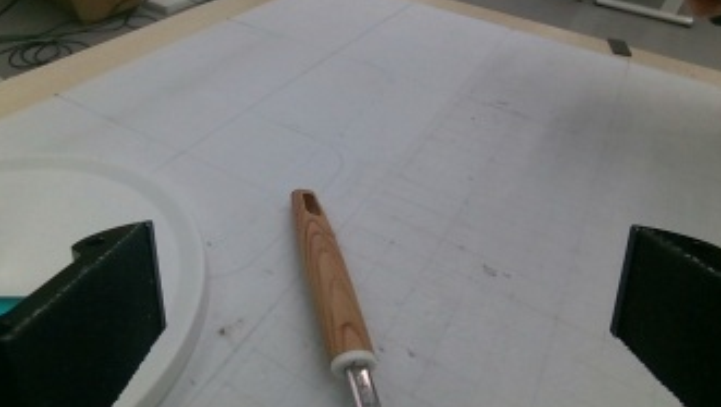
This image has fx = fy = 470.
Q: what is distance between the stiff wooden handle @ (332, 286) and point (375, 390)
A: 52 millimetres.
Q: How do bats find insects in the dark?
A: Many bats make high-pitched sounds and listen for the echoes.
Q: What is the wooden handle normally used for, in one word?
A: Gripping
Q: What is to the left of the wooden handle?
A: A round white object
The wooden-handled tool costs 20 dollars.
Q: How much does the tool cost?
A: 20 dollars
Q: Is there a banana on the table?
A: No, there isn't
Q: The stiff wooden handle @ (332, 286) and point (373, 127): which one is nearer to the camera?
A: The stiff wooden handle @ (332, 286).
